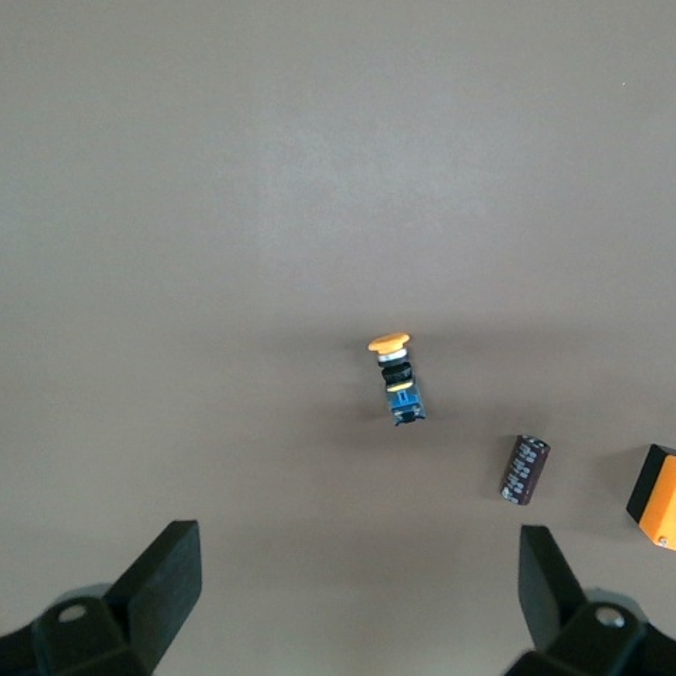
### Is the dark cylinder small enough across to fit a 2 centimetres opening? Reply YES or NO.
NO

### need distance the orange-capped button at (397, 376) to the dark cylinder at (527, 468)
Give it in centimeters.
15.1

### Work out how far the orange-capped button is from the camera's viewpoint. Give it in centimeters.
49.4

